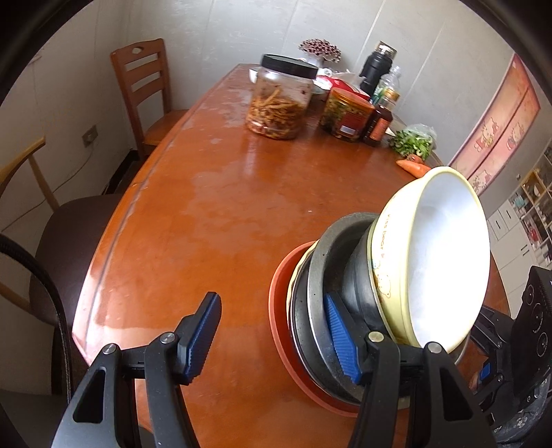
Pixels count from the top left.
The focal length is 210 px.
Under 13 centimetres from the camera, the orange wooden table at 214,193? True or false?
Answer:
False.
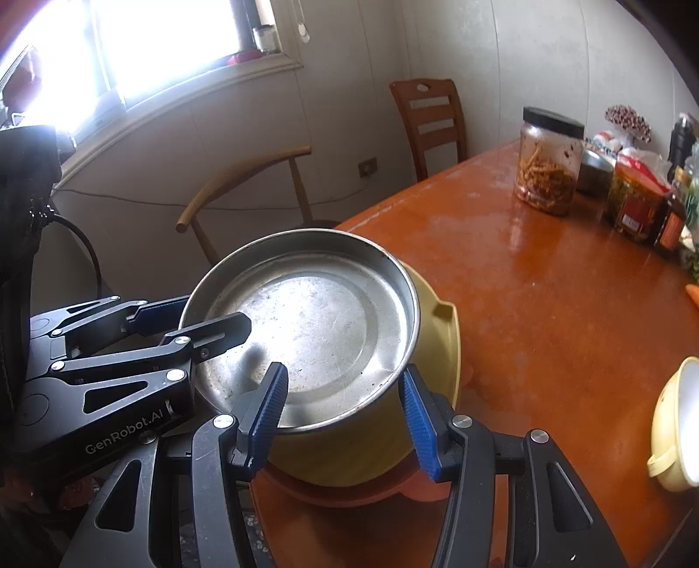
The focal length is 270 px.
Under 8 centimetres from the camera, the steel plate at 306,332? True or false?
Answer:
False.
